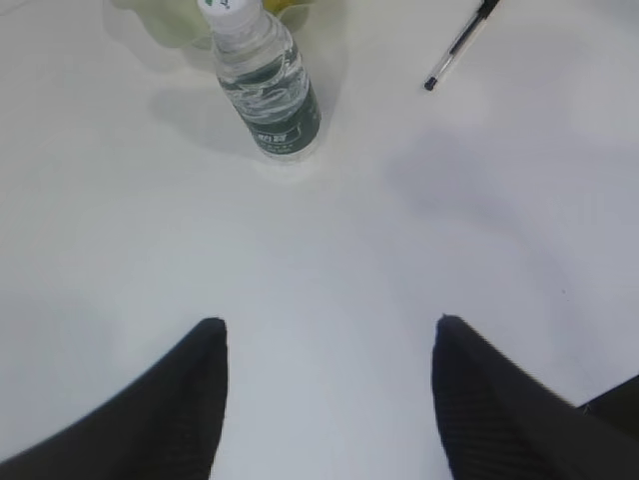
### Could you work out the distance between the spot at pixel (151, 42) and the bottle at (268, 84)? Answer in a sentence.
Measured in 3D, the distance from the spot at pixel (151, 42) to the bottle at (268, 84) is 9.2 inches.

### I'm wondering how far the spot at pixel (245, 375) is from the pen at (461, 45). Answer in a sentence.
Measured point to point, the pen at (461, 45) and the spot at pixel (245, 375) are 13.1 inches apart.

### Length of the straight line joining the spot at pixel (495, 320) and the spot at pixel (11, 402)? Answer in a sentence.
Going straight from the spot at pixel (495, 320) to the spot at pixel (11, 402) covers 15.5 inches.

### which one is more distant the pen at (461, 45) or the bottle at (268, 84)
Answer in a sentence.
Measured from the camera, the farther of the pen at (461, 45) and the bottle at (268, 84) is the pen.

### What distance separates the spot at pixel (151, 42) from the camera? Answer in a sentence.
Measured from the camera, the spot at pixel (151, 42) is 19.0 inches away.

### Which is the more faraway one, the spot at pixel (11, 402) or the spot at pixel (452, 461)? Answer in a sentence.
Given the spot at pixel (11, 402) and the spot at pixel (452, 461), the farther one from the lens is the spot at pixel (11, 402).

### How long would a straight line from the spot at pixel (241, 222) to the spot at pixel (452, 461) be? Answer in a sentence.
Measured in 3D, the distance from the spot at pixel (241, 222) to the spot at pixel (452, 461) is 13.1 inches.

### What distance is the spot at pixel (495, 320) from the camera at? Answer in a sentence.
In camera coordinates, the spot at pixel (495, 320) has a depth of 14.5 inches.

